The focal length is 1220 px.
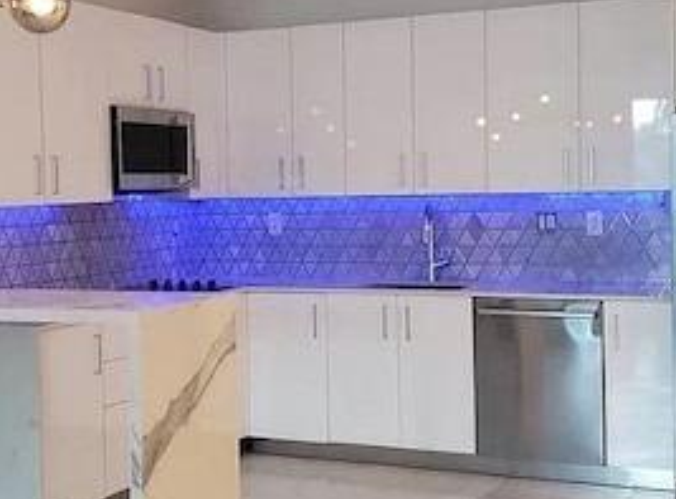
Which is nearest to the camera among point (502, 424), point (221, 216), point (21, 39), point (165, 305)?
point (165, 305)

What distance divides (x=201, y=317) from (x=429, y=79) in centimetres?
248

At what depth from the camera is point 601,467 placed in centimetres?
566

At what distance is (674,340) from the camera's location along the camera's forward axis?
534 centimetres

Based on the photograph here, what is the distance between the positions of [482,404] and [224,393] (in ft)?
6.55

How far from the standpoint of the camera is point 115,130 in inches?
217

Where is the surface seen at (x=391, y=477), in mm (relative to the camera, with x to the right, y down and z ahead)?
(253, 1100, 5923)

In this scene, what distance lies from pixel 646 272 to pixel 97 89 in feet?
9.16

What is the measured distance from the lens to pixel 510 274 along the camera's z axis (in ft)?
20.7

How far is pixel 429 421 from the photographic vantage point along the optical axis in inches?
235

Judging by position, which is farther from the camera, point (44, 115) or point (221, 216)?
point (221, 216)

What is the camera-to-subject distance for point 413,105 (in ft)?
20.0

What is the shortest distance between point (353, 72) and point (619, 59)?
1330mm

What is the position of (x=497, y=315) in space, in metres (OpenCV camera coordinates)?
(0.75, 0.31, 5.77)

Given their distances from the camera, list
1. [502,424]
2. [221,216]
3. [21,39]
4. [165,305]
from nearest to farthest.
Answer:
[165,305] < [21,39] < [502,424] < [221,216]

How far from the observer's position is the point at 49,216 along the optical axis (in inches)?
224

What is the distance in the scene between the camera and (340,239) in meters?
6.65

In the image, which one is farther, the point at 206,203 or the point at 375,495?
the point at 206,203

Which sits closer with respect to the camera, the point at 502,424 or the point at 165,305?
the point at 165,305

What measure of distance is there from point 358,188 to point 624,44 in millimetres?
1481

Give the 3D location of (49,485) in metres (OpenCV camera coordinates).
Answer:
(-1.14, 0.93, 4.77)

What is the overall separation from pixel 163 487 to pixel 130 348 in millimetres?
480

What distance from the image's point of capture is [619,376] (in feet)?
18.3
